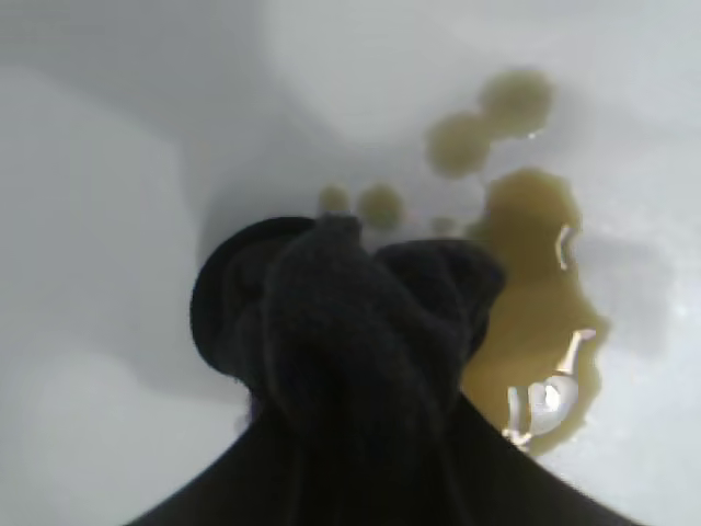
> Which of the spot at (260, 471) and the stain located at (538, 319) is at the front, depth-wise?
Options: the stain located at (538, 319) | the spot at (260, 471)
the spot at (260, 471)
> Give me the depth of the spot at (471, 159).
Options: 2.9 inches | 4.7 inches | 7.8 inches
4.7 inches
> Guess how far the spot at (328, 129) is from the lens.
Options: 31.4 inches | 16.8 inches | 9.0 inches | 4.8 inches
4.8 inches
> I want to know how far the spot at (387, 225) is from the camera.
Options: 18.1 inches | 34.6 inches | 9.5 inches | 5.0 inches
5.0 inches
